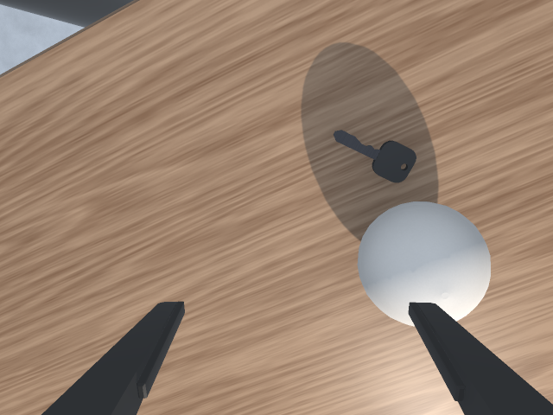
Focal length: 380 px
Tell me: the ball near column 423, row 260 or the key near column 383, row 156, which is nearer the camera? The ball.
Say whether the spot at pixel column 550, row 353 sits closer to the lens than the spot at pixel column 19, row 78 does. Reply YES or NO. NO.
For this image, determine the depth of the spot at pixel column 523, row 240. Approx. 23.8 centimeters.
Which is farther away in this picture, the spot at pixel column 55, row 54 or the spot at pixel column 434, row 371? The spot at pixel column 434, row 371.
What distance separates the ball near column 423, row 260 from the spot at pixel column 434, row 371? Approx. 13.7 centimeters.
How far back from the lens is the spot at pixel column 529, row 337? Approx. 26.0 centimeters.
